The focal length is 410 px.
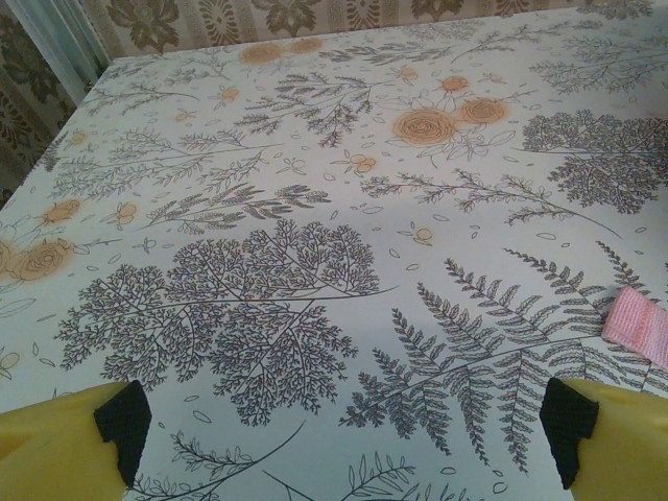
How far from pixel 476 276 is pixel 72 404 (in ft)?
0.53

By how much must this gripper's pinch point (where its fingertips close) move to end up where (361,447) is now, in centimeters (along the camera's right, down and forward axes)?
(0.7, 3.7, 5.4)

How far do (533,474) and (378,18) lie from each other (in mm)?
397

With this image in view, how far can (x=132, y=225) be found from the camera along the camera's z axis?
236 millimetres

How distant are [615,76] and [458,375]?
24.9cm

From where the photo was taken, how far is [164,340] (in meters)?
0.18

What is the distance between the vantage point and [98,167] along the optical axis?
0.911ft

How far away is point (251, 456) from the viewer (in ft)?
0.49

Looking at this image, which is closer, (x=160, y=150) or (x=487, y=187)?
(x=487, y=187)

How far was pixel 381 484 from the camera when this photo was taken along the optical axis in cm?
13.9

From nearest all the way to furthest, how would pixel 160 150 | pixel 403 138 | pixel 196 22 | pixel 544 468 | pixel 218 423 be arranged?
pixel 544 468
pixel 218 423
pixel 403 138
pixel 160 150
pixel 196 22

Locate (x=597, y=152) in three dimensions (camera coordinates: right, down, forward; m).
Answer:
(0.149, -0.056, 0.231)

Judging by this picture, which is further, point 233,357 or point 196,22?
point 196,22

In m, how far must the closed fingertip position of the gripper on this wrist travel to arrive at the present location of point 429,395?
0.07

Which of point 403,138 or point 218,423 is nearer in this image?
point 218,423

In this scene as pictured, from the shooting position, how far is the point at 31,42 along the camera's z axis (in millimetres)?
367

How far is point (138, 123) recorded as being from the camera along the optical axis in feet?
1.01

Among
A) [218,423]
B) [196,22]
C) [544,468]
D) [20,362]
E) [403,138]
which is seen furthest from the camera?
[196,22]

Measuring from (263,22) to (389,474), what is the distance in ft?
1.34

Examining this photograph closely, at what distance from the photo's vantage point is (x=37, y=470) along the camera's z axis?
63 millimetres

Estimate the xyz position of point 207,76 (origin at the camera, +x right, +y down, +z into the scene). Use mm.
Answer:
(-111, -148, 343)

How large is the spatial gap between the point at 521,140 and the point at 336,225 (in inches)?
5.00

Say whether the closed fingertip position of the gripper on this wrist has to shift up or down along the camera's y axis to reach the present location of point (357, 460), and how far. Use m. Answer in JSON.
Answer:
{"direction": "down", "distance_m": 0.041}

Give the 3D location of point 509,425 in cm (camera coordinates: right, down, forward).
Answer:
(6.2, 6.3, 14.6)

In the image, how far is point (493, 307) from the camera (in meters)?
0.18

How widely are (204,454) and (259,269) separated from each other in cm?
8.6

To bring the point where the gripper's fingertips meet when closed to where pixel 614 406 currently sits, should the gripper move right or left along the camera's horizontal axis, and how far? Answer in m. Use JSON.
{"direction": "right", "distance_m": 0.049}
